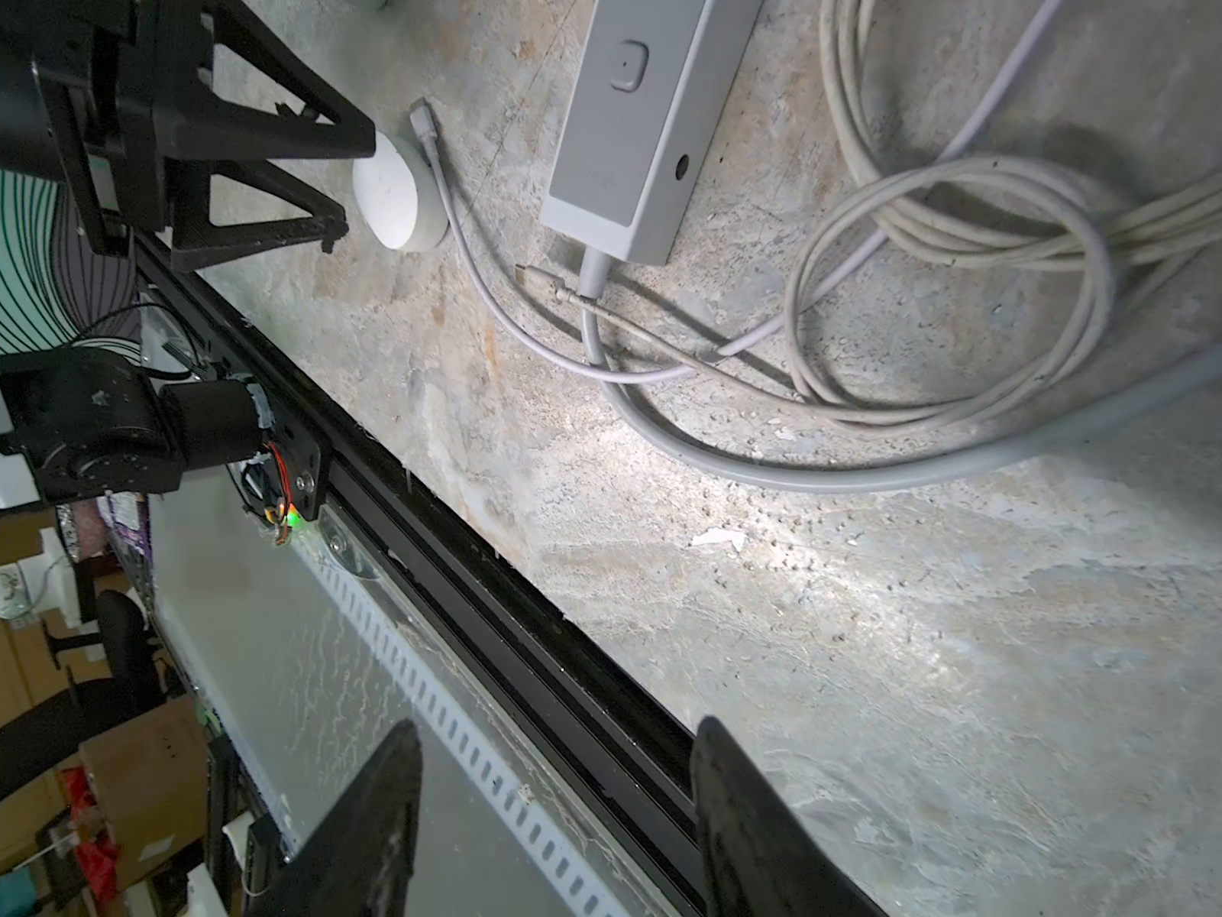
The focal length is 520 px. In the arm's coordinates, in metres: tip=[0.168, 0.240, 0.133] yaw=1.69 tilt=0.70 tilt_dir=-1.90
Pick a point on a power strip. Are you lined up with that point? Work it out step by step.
Power strip: pixel (661, 52)
Where the gripper would land if lowered vertically: (756, 544)
Offset right in the image ≈ -0.029 m
Offset up in the image ≈ 0.154 m
Image right, in the arm's axes = (cos(yaw), sin(yaw)) = (cos(1.69), sin(1.69)) = (-0.119, 0.993)
Image up, in the arm's axes = (-sin(yaw), cos(yaw)) = (-0.993, -0.119)
Move = offset right · image right + offset up · image up = -0.029 · (-0.119, 0.993) + 0.154 · (-0.993, -0.119) = (-0.149, -0.047) m
New position = tip + move = (0.168, 0.240) + (-0.149, -0.047) = (0.019, 0.193) m
Distance to move = √((-0.149)² + (-0.047)²) = 0.156 m
Lined up (within 0.02 m)? 0.156 ≥ 0.02, so no
